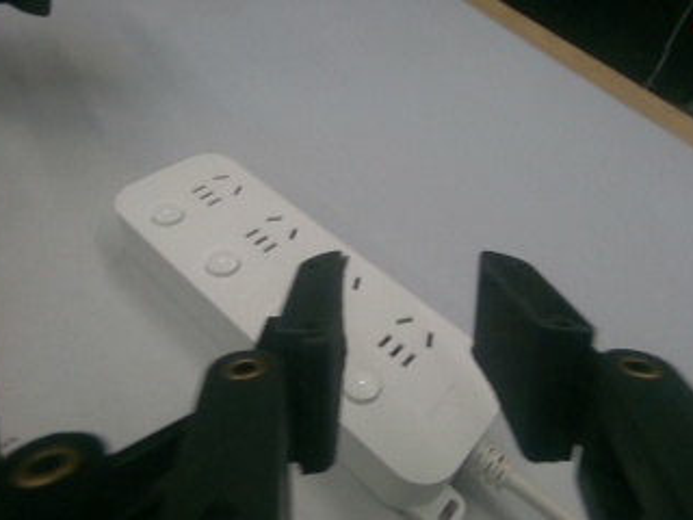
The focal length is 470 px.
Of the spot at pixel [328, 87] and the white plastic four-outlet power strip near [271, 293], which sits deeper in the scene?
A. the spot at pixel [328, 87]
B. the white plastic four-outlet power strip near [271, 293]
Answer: A. the spot at pixel [328, 87]
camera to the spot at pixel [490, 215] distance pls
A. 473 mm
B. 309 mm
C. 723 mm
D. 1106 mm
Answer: B. 309 mm
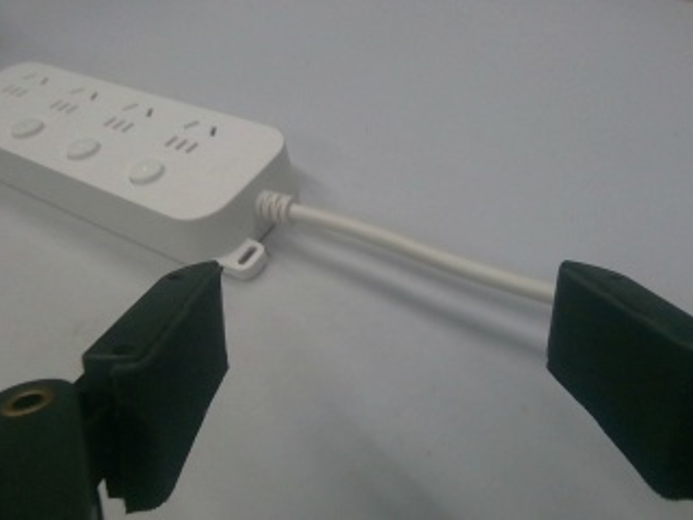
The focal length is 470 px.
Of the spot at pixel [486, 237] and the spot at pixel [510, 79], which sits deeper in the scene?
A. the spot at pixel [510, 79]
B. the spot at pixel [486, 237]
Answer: A. the spot at pixel [510, 79]
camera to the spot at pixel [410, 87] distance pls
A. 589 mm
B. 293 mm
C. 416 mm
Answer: B. 293 mm
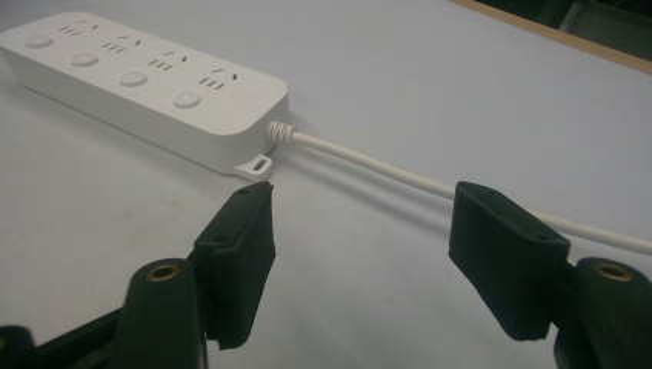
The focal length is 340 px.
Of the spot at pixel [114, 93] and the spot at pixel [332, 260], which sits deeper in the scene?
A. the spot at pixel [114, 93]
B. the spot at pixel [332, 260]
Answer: A. the spot at pixel [114, 93]
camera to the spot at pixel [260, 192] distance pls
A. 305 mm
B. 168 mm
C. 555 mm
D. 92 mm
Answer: D. 92 mm
